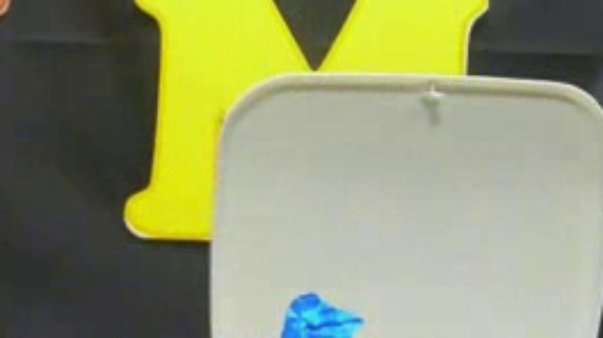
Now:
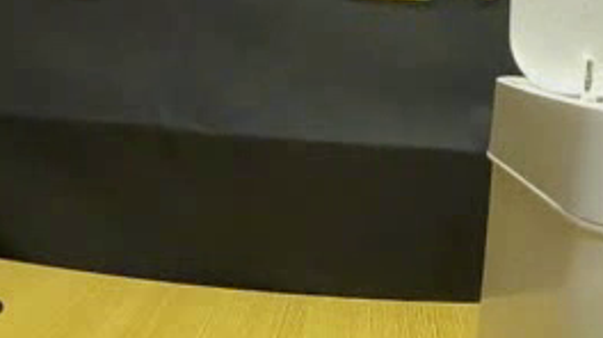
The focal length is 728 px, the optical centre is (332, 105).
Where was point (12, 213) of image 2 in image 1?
out of view
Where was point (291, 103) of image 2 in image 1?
out of view
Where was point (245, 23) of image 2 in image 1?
[30, 264]
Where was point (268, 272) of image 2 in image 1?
out of view
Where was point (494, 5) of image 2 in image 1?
hidden
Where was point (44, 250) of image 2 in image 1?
out of view
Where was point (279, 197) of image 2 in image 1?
out of view
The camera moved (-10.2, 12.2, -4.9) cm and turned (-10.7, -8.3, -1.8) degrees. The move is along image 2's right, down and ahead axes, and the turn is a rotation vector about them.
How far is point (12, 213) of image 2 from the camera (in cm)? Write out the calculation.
In image 1: out of view, so can't triangulate
Depth by eye ≈ 69.0 cm
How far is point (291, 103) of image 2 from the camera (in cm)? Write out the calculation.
In image 1: out of view, so can't triangulate
Depth by eye ≈ 68.0 cm
